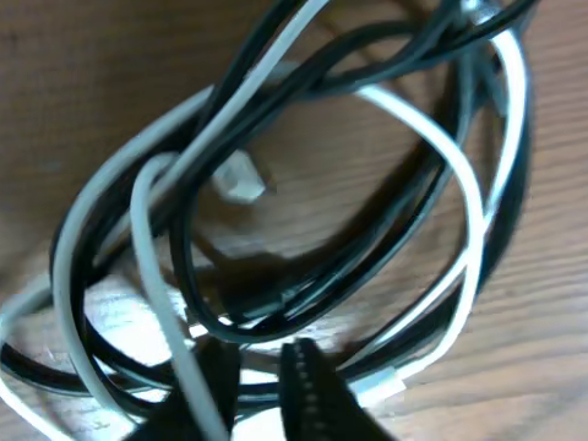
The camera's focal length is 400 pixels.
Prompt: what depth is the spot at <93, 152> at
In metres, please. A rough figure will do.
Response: 0.12 metres

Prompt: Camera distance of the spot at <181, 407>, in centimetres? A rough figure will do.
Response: 6 centimetres

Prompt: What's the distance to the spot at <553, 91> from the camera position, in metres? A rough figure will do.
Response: 0.15 metres

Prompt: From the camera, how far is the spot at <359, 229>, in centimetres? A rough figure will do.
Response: 14 centimetres

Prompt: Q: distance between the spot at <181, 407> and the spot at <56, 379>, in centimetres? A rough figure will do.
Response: 9 centimetres

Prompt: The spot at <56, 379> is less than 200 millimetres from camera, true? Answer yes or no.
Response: yes

